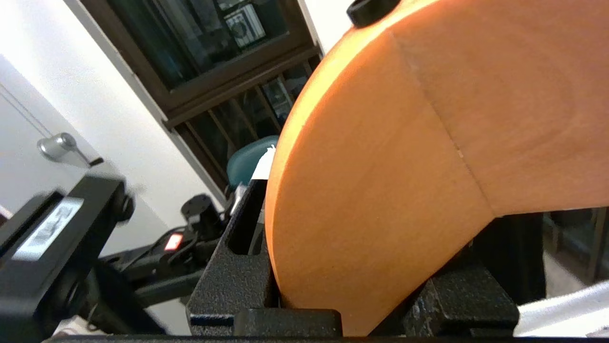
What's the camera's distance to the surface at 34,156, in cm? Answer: Around 108.1 centimeters.
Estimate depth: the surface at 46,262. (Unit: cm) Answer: 13.0 centimeters from the camera.
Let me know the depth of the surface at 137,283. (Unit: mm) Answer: 568 millimeters.
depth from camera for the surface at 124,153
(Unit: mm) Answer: 1399 millimeters, roughly.
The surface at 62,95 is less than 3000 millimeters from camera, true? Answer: yes
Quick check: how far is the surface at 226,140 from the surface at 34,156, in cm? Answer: About 74.3 centimeters apart.
